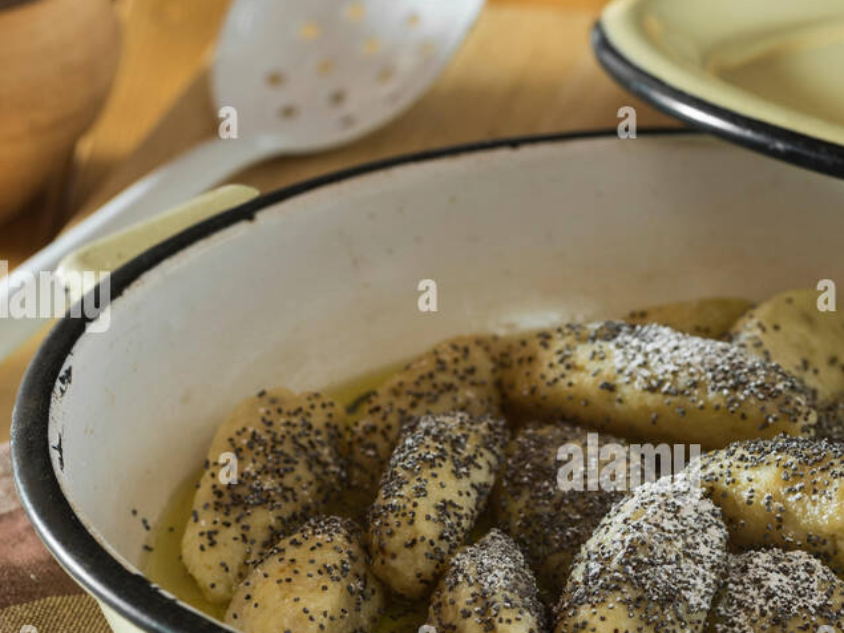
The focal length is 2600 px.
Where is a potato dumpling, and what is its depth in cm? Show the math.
Location: (651, 383)
Opposite edges: (503, 366), (814, 407)
Size in pixels = √((814 - 503)² + (407 - 366)²) = 314 px
Actual size ≈ 6.7 cm
Distance = focal length × actual size / size in pixels = 2600 × 6.7 / 314 = 55.5 cm
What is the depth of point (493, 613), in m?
0.489
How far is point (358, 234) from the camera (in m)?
0.602
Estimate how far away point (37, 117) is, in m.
0.683
